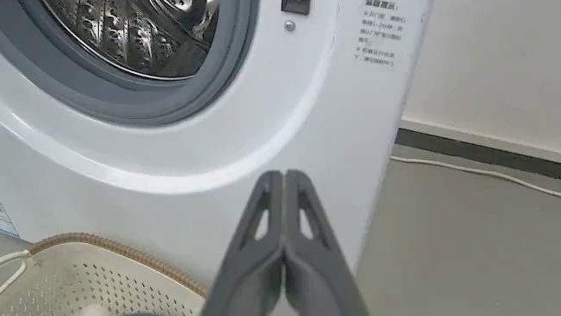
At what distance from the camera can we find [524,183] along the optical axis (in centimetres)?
88.9

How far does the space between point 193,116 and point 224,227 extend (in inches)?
5.26

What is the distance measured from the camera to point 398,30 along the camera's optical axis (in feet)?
0.982

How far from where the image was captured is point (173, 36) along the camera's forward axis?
2.619 feet

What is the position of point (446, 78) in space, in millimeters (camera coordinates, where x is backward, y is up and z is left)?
(-869, 162, -337)

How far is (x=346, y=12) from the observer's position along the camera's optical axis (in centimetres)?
30.3

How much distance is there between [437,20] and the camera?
0.810m

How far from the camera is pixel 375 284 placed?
697mm

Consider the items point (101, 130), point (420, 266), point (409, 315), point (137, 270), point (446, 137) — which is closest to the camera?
point (101, 130)

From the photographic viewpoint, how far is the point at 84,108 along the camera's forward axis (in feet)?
1.569

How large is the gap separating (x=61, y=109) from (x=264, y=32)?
0.284 m

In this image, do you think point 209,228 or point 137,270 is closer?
point 209,228

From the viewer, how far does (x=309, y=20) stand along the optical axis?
0.334 m

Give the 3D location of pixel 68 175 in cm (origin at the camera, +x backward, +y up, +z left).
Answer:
(-52.8, -2.2, 26.6)

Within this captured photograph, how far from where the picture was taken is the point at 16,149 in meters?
0.535

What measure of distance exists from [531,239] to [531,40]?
364 millimetres

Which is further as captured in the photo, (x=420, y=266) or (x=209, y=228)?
(x=420, y=266)

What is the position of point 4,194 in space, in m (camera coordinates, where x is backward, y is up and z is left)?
(-0.611, -0.053, 0.404)

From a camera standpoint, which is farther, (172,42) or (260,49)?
(172,42)

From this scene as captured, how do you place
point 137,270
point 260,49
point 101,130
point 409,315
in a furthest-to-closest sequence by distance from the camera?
point 409,315 > point 137,270 > point 101,130 > point 260,49

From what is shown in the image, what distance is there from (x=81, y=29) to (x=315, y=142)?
1.211 ft

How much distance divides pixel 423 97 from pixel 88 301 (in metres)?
0.740

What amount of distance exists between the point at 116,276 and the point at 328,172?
34.9 centimetres
